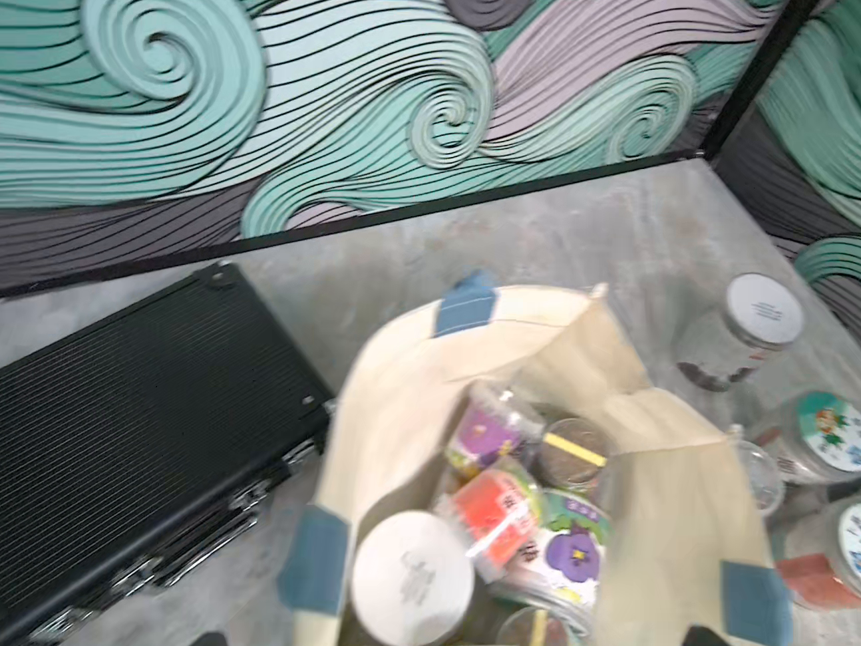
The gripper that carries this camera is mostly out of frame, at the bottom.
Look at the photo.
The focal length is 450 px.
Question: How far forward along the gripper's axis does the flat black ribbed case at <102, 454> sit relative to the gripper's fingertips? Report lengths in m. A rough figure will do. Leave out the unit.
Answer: 0.23

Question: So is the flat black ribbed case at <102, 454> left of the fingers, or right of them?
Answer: left

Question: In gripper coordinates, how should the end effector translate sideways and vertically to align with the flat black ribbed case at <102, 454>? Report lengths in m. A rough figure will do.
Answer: 0.28 left, 0.11 down

